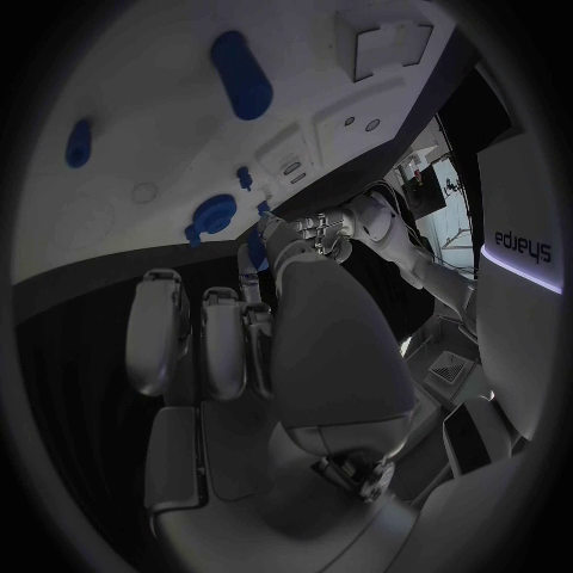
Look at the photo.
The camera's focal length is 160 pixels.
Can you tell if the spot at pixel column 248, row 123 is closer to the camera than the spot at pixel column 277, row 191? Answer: Yep.
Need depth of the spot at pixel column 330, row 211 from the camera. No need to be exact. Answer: ~12 in.
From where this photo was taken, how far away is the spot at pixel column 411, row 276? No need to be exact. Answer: ~17 in.
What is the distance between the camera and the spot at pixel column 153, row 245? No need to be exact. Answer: ~7 in.
